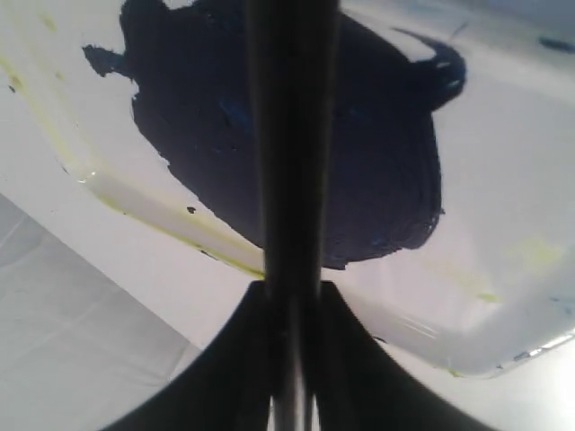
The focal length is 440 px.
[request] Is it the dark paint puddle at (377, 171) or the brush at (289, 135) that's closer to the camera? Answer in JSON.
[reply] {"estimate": "brush"}
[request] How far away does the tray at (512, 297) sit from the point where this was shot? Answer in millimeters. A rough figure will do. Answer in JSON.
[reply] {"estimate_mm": 166}
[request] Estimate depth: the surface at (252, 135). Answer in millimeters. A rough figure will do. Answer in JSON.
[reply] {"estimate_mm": 163}
